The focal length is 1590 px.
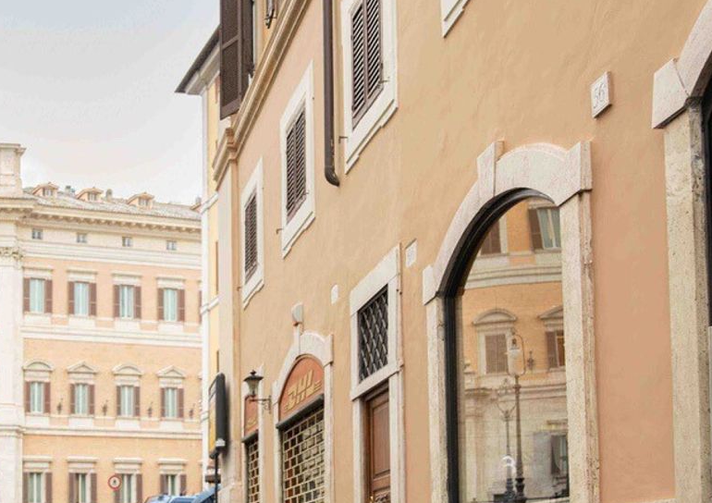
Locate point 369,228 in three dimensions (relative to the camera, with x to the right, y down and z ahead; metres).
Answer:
(0.12, -0.20, 13.82)

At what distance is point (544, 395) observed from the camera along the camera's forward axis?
903 cm

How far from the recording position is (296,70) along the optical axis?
17989 millimetres

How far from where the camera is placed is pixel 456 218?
10.7m

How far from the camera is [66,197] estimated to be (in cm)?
7097

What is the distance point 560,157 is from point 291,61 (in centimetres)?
1015

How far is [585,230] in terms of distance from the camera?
816 centimetres

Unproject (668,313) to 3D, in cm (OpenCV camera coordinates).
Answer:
(139, 28, 707)

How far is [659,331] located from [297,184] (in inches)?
440

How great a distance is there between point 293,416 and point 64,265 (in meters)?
52.5

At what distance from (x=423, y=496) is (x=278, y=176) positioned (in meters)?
8.50

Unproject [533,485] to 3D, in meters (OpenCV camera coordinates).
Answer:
(1.04, 1.38, 9.28)

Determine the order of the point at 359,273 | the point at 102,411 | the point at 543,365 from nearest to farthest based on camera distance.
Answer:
the point at 543,365
the point at 359,273
the point at 102,411

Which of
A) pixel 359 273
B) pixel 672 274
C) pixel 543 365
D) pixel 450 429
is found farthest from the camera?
pixel 359 273

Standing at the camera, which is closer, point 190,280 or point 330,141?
point 330,141

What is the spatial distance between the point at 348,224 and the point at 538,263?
5.72m

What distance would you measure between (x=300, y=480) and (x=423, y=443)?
6.43m

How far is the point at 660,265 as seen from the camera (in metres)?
7.16

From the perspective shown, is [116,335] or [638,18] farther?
[116,335]

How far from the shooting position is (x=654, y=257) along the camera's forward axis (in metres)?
7.26

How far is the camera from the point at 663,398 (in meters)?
7.11

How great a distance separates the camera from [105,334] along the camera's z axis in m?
69.5

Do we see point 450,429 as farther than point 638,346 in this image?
Yes
